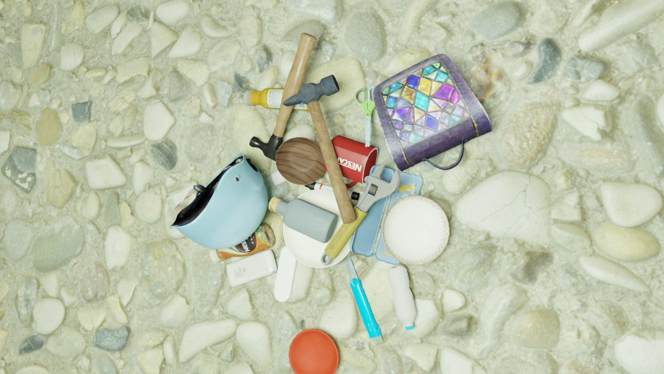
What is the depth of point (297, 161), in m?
1.09
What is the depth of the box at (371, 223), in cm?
107.1
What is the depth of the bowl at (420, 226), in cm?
102.2
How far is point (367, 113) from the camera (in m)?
1.07
